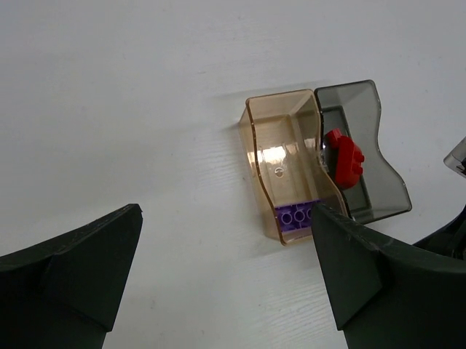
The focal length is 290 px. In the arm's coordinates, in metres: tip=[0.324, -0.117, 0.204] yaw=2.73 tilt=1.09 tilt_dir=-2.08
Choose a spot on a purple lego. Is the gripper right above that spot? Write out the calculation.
Purple lego: at (293, 216)
Spot straight below the gripper: (201, 223)
Gap right in the picture ≈ 0.106 m
Gap up in the picture ≈ 0.008 m
Picture right, in the arm's axes = (cos(yaw), sin(yaw)) = (cos(2.73), sin(2.73)) = (-0.916, 0.400)
Picture up, in the arm's axes = (-sin(yaw), cos(yaw)) = (-0.400, -0.916)
Move = gap right × picture right + gap up × picture up = 0.106 × (-0.916, 0.400) + 0.008 × (-0.400, -0.916) = (-0.100, 0.035) m
Goal = tip + move = (0.324, -0.117) + (-0.100, 0.035) = (0.224, -0.082) m
Distance to move = √((-0.100)² + 0.035²) = 0.106 m
Lined up (within 0.02 m)? 0.106 ≥ 0.02, so no
